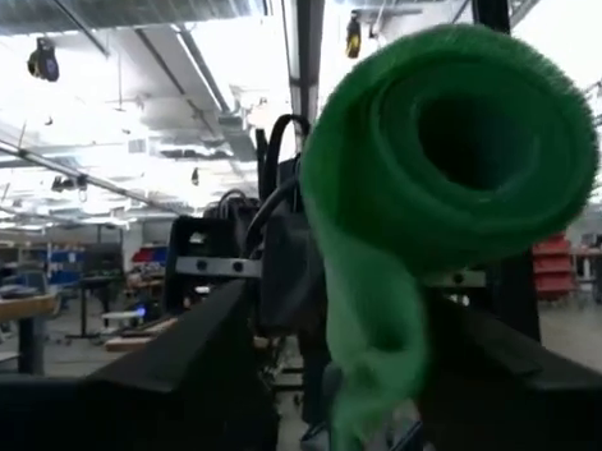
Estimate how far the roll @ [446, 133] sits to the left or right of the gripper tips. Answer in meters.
Right by 0.019 m
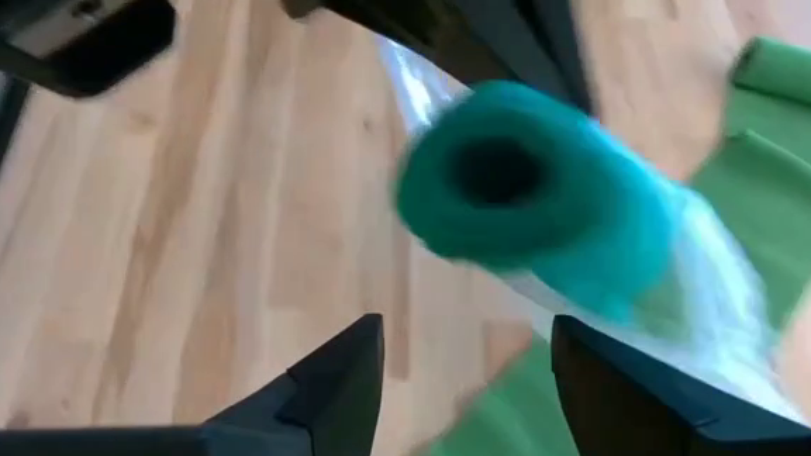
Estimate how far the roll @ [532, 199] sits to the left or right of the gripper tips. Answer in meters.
Right by 0.011 m
